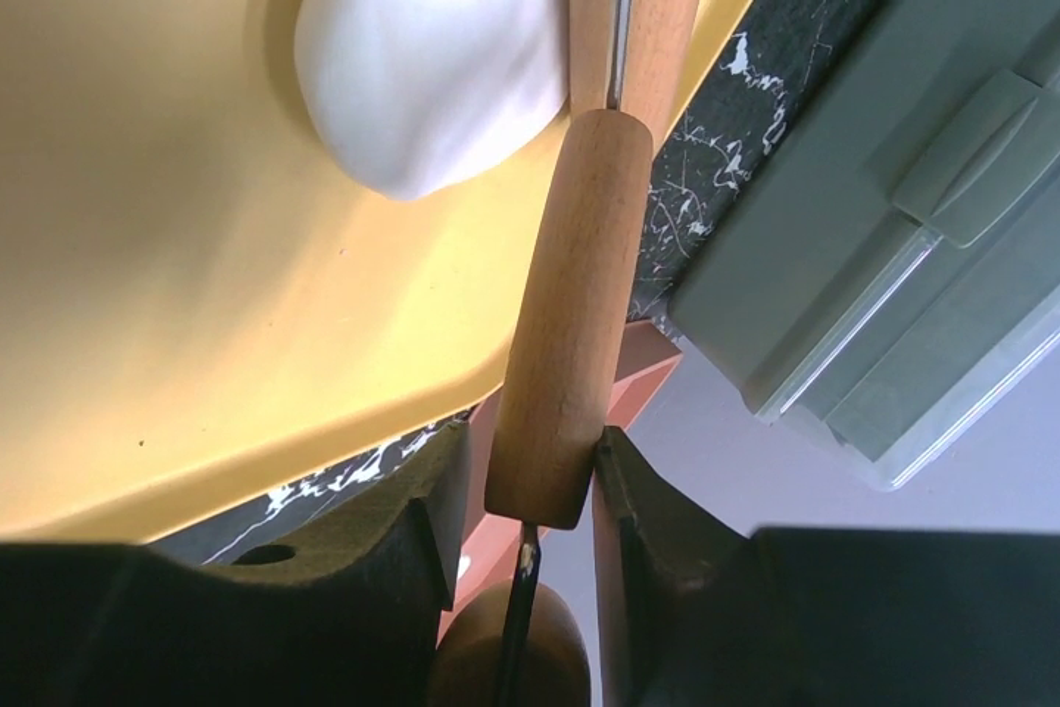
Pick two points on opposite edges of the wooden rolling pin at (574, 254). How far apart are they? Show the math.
Physical size ~ 2.2 cm
Opposite edges: (536, 248), (635, 266)
Apparent size = sqrt((635 - 536)**2 + (266 - 248)**2) = 101 px
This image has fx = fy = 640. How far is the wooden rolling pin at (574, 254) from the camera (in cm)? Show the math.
Depth = focal length * physical size / apparent size = 640 * 2.2 / 101 = 13.9 cm
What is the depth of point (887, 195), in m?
0.398
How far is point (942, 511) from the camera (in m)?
0.610
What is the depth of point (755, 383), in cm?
45.6
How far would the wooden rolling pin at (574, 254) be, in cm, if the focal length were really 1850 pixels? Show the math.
Depth = focal length * physical size / apparent size = 1850 * 2.2 / 101 = 40.3 cm
